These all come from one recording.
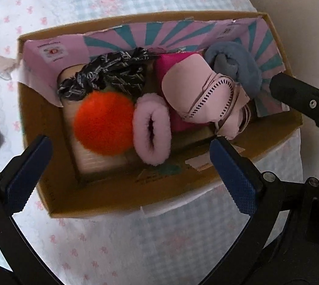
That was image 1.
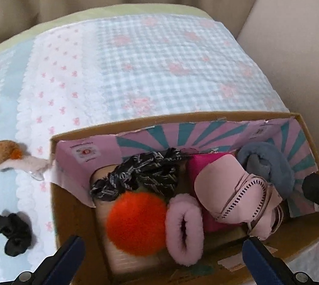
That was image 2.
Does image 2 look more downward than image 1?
no
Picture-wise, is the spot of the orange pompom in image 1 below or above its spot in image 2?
above
